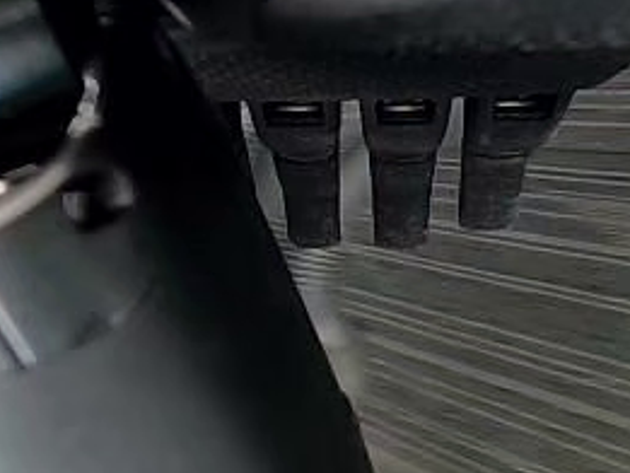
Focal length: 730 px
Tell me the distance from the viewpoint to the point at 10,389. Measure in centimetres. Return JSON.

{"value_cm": 6}

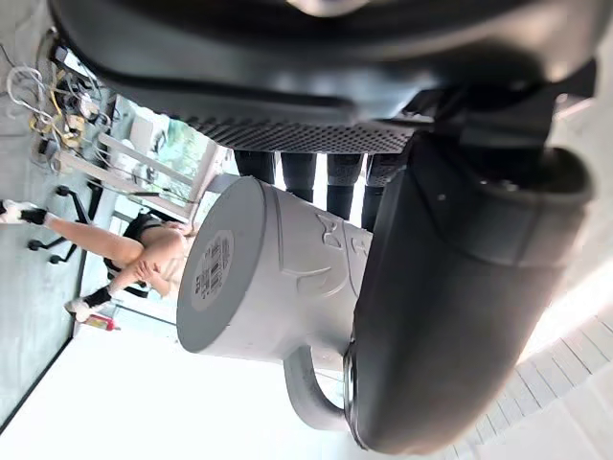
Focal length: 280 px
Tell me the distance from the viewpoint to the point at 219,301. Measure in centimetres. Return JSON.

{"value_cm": 9}

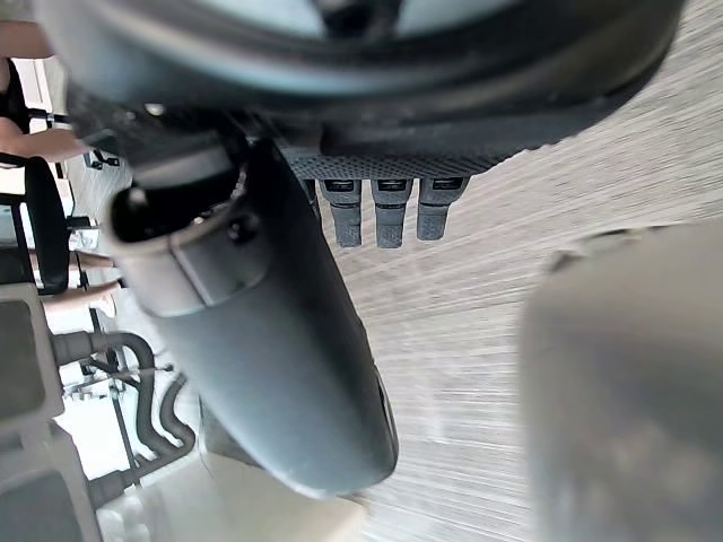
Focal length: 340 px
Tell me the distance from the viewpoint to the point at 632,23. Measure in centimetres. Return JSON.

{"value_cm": 5}

